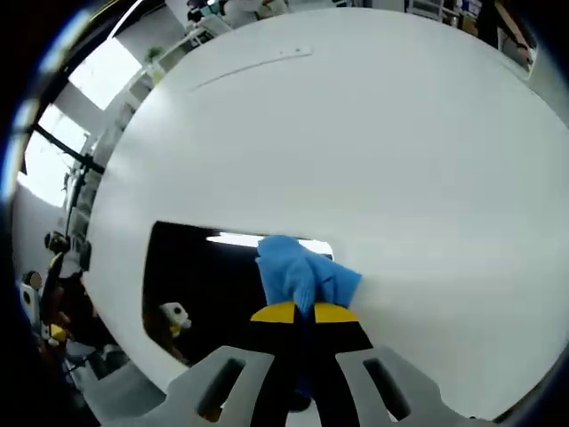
> Distance, the spot at pixel [188, 117] to the spot at pixel [369, 205] (cm)? Answer in JSON.
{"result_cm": 33.1}
> Which is the more distant of the spot at pixel [369, 205] and the spot at pixel [310, 109]? Answer in JSON.
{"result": "spot at pixel [310, 109]"}
> what is distance between the spot at pixel [229, 258] and the spot at pixel [222, 147]
[cm] Answer in JSON.
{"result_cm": 13.6}
> Is it the spot at pixel [222, 147] or the spot at pixel [229, 258] that's farther from the camera? Answer in JSON.
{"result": "spot at pixel [222, 147]"}
